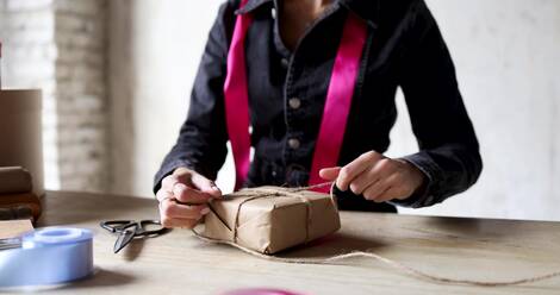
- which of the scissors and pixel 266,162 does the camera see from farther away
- Pixel 266,162
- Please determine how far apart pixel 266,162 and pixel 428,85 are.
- 1 ft
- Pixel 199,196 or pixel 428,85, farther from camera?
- Pixel 428,85
